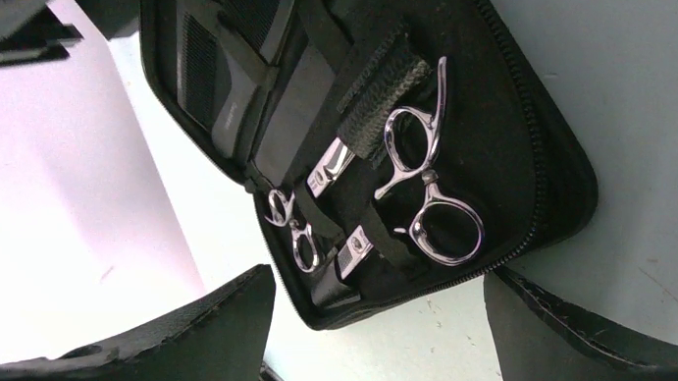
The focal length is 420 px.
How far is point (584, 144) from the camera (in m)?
0.107
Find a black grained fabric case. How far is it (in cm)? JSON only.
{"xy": [285, 66], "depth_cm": 18.4}
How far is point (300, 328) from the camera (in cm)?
35.4
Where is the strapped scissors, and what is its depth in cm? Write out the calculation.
Location: (279, 202)
Edges: (271, 191), (313, 270)
Span in pixels = sqrt((313 - 271)^2 + (270 - 191)^2) = 89 px
Physical span ≈ 5.2 cm
Depth = focal length * physical span / span in pixels = 420 * 5.2 / 89 = 24.5 cm
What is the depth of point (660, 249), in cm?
10.1
